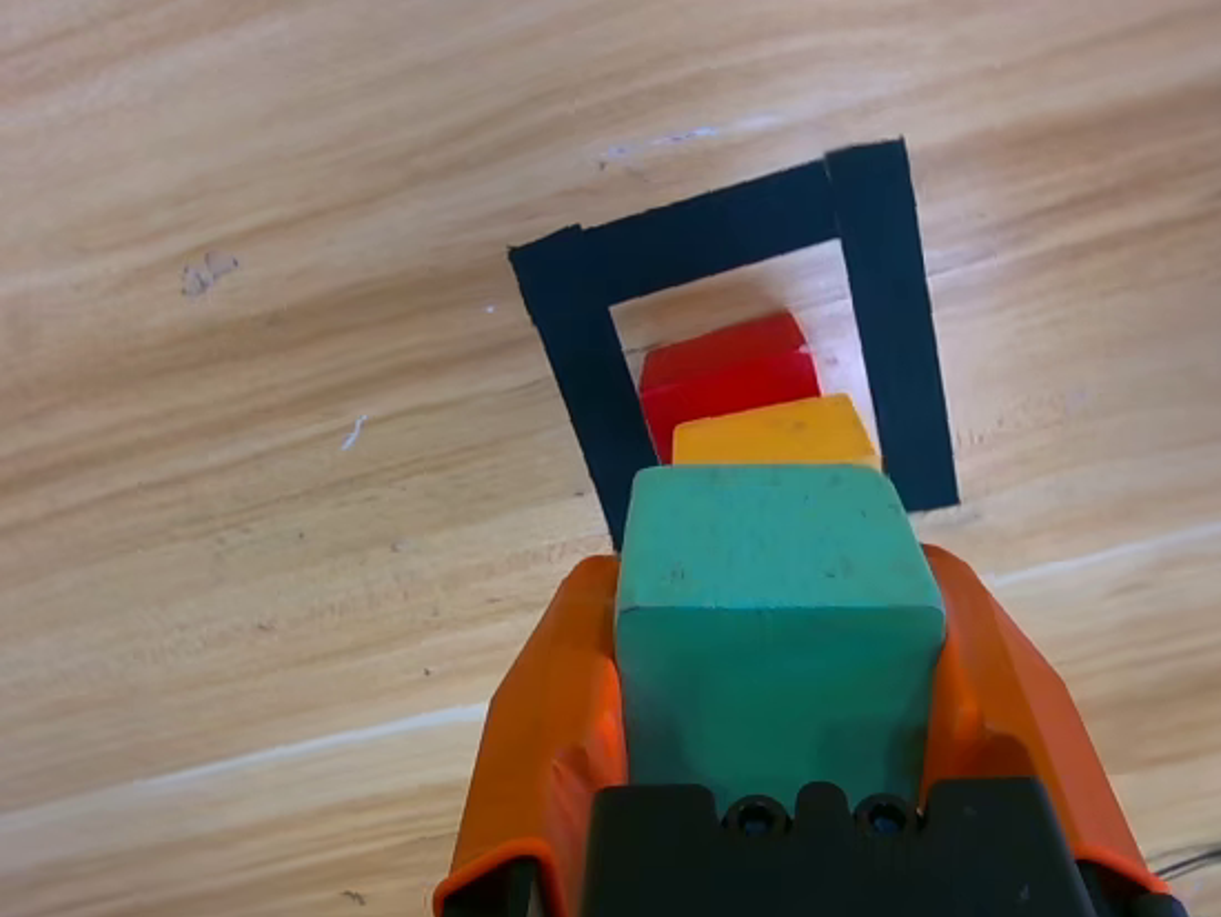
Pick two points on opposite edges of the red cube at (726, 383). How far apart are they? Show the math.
Actual span ≈ 4.0 cm
Endpoints: (642, 411), (811, 357)
Apparent span = √((811 − 642)² + (411 − 357)²) = 177 px
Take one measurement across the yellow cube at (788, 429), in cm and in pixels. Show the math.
Actual span ≈ 4.0 cm
Endpoints: (676, 427), (867, 431)
Apparent span = √((867 − 676)² + (431 − 427)²) = 191 px
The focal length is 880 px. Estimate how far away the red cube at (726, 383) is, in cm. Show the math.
Distance = focal length × actual span ÷ apparent span = 880 × 4.0 ÷ 177 = 19.9 cm
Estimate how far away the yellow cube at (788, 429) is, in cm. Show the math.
Distance = focal length × actual span ÷ apparent span = 880 × 4.0 ÷ 191 = 18.4 cm
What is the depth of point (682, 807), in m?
0.077
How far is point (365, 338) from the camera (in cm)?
23.1
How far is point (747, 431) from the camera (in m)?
0.183
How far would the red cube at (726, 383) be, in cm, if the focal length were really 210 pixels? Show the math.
Distance = focal length × actual span ÷ apparent span = 210 × 4.0 ÷ 177 = 4.7 cm
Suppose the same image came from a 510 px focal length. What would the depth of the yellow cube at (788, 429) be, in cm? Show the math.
Distance = focal length × actual span ÷ apparent span = 510 × 4.0 ÷ 191 = 10.7 cm
